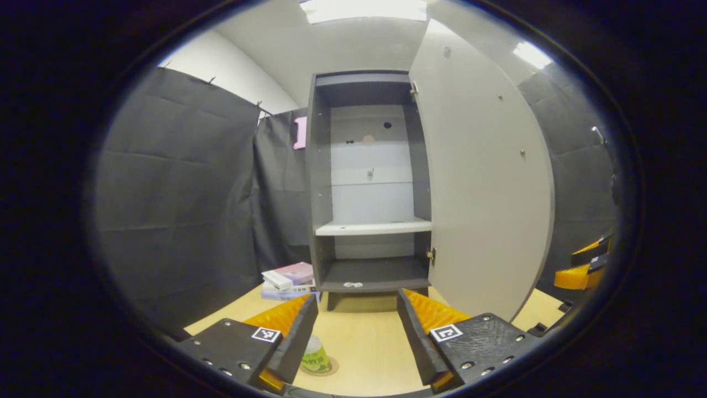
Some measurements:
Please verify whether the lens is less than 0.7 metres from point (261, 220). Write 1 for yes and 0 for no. 0
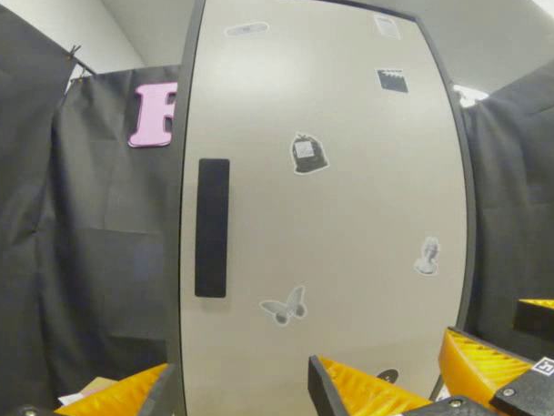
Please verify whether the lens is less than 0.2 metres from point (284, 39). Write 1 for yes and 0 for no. 0
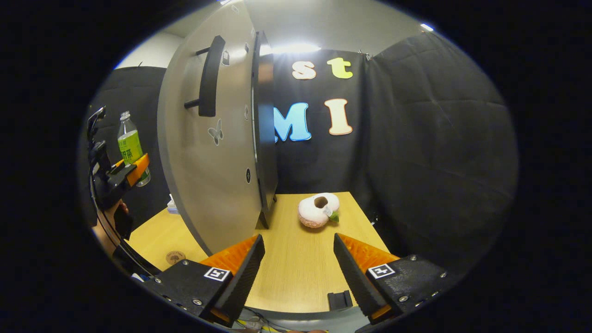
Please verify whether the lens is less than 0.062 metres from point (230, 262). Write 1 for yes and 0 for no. 0
